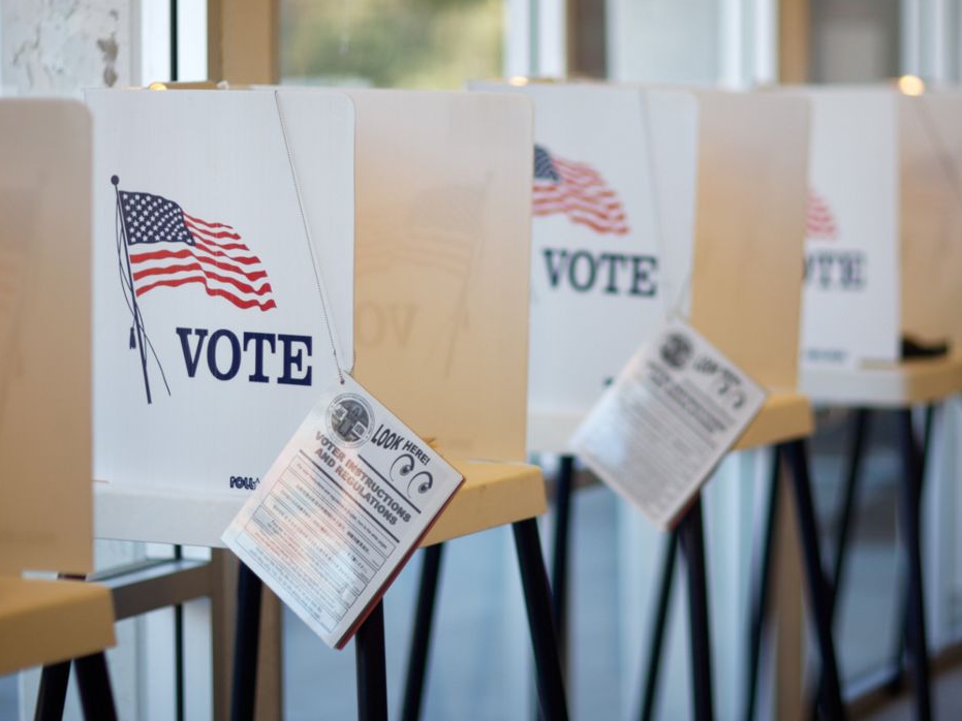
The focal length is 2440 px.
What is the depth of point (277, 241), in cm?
305.5
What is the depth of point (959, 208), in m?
4.443
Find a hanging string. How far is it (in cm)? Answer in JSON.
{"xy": [309, 236], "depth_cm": 304.7}
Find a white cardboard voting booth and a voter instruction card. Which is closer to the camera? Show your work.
White cardboard voting booth: at (372, 275), depth ≈ 323.6 cm
Voter instruction card: at (340, 510), depth ≈ 292.2 cm
Comparison: 292.2 < 323.6
Closer to the camera: voter instruction card
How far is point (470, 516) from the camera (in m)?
3.060
